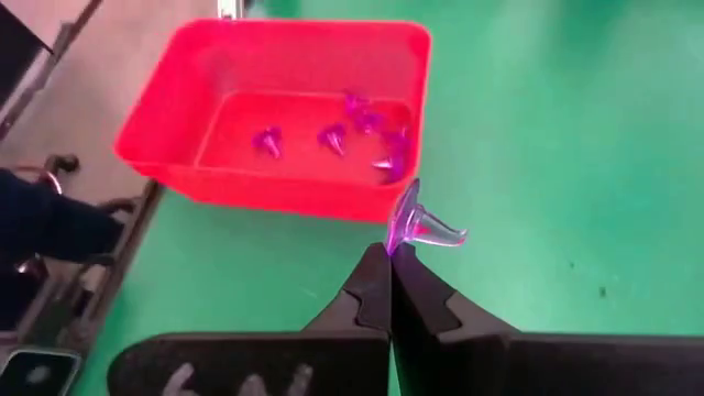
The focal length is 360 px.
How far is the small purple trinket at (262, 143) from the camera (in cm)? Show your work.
Physical size ≈ 2.2 cm
Endpoints: (252, 143), (279, 143)
Size in pixels = 279 - 252 = 27 px
Depth = focal length × physical size / size in pixels = 360 × 2.2 / 27 = 29.3 cm
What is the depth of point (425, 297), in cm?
7.1
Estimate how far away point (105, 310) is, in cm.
23.7
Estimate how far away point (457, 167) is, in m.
0.263
